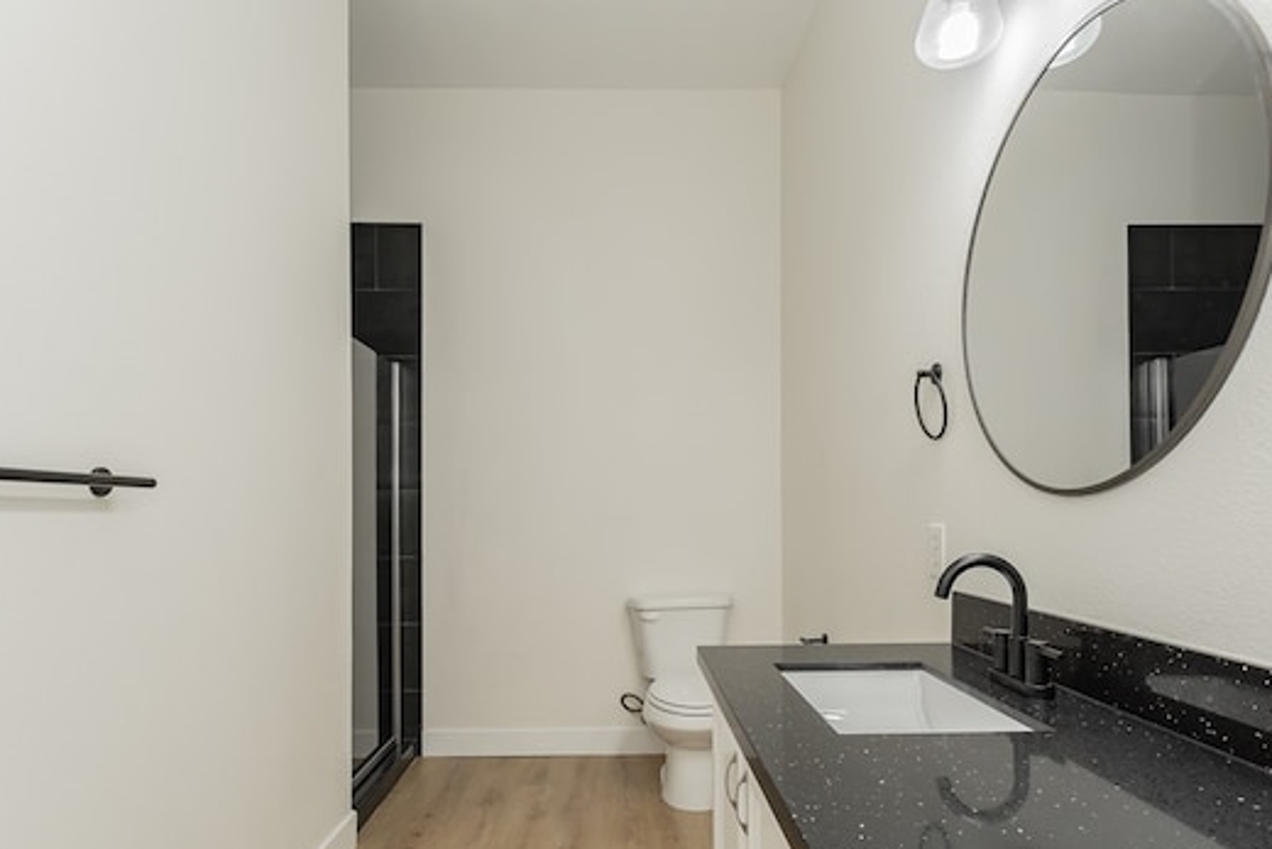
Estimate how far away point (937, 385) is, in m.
1.79
